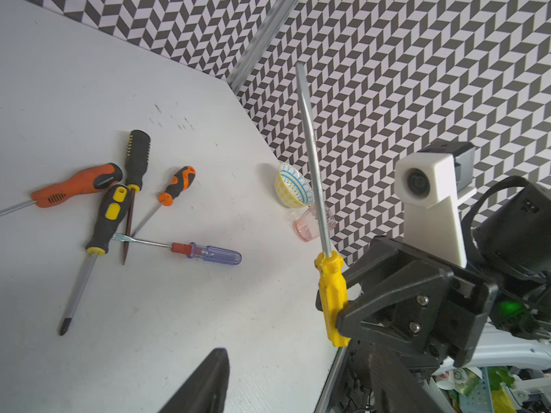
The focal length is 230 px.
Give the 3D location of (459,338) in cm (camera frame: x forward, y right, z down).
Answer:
(14.8, 12.7, 8.5)

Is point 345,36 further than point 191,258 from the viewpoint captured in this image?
Yes

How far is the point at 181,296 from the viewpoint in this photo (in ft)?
0.947

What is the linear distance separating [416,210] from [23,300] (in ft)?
1.089

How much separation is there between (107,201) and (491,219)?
1.274ft

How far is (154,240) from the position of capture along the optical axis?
30.7cm

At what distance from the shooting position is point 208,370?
7.7 cm

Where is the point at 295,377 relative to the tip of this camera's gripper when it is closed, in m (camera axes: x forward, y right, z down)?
(0.242, 0.025, 0.186)

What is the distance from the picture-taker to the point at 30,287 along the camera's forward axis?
0.679ft

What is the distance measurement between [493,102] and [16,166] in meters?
0.798

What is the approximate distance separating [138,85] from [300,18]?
472mm

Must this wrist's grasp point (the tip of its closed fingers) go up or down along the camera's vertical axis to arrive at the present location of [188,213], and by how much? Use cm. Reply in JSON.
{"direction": "up", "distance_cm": 4.4}

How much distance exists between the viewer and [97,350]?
0.691 feet

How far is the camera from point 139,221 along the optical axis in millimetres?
307

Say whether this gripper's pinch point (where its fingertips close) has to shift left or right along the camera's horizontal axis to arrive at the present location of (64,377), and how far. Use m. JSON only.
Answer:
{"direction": "left", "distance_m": 0.176}

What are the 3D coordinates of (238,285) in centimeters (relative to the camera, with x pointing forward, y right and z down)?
(35.7, -5.6, 11.7)

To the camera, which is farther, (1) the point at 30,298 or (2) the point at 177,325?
(2) the point at 177,325

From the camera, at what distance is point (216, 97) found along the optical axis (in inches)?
25.72

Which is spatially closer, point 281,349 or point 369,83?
point 281,349

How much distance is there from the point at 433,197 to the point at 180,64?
66.2 centimetres

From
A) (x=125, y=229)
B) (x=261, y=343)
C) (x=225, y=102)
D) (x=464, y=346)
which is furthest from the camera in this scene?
(x=225, y=102)

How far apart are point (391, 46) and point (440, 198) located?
1.910ft

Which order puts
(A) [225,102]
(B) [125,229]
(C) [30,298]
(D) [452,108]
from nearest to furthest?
(C) [30,298] < (B) [125,229] < (D) [452,108] < (A) [225,102]

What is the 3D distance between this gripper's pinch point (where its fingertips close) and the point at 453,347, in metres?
0.142

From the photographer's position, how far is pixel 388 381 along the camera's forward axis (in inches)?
2.57

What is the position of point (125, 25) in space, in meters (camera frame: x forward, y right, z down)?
(0.479, -0.287, -0.324)

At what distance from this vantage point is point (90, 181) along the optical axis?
0.273 metres
